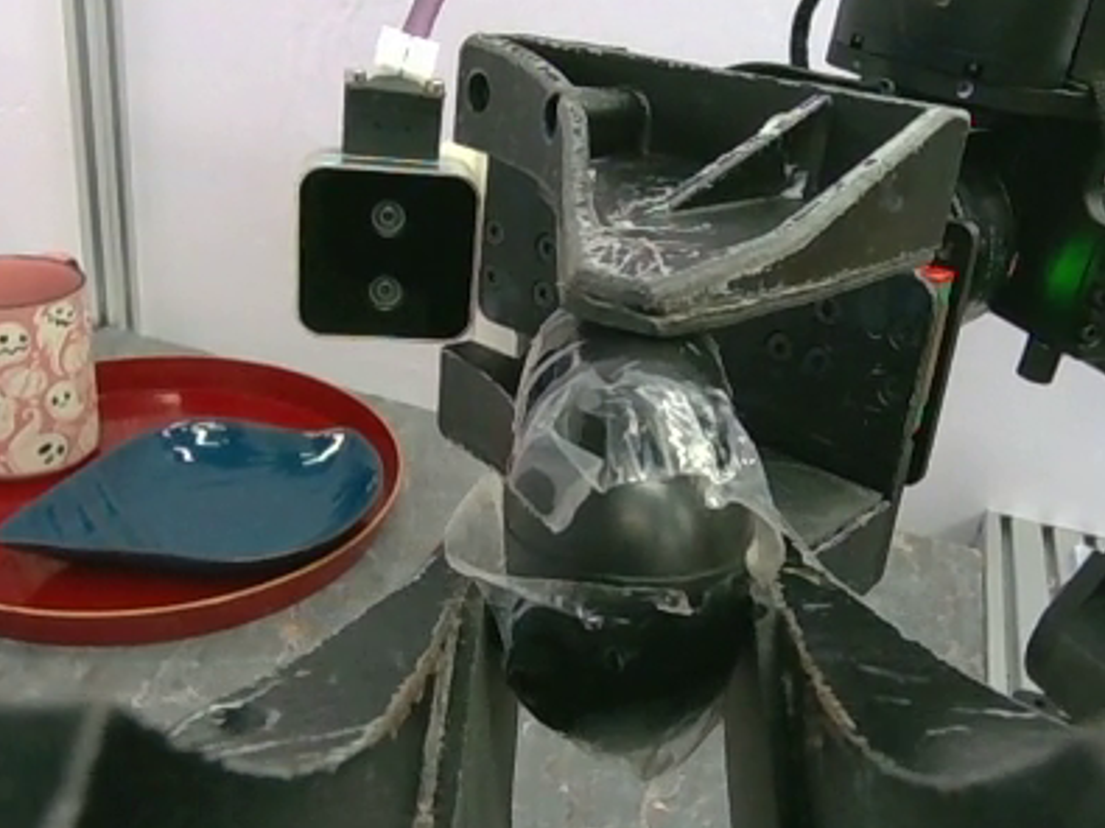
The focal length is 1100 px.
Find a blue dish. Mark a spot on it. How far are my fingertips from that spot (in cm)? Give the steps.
Where the fingertips would meet: at (628, 513), depth ≈ 14.9 cm
Blue dish: at (205, 496), depth ≈ 64.8 cm
Forward = object depth - fingertip depth = 64.8 - 14.9 = 49.9 cm
Right of the fingertips ≈ -25.6 cm
Down from the fingertips ≈ 5.3 cm
Total distance = sqrt(forward^2 + right^2 + down^2) = sqrt(49.9^2 + (-25.6)^2 + 5.3^2) = 56.3 cm
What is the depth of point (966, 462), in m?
0.79
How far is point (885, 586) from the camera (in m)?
0.70
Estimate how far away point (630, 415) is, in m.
0.10
